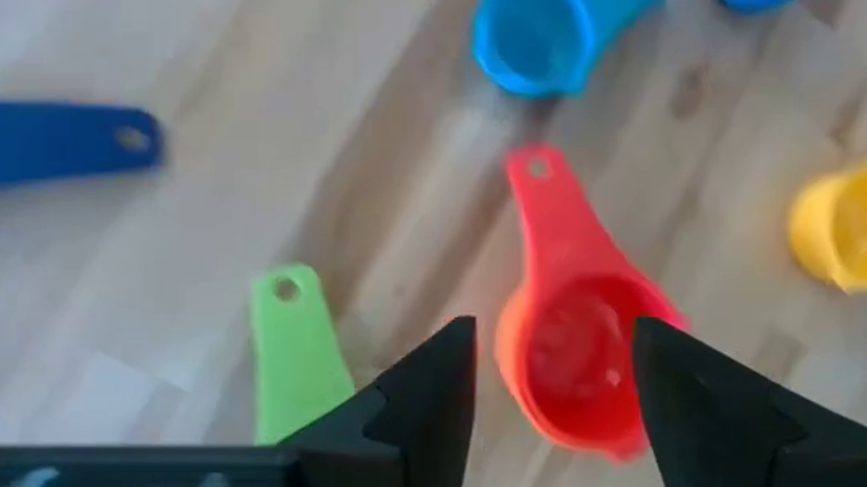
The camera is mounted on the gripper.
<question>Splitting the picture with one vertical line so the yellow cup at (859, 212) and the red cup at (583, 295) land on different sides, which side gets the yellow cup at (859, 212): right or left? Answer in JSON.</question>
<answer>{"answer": "right"}</answer>
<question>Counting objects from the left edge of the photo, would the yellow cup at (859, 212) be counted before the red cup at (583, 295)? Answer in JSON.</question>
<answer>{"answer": "no"}</answer>
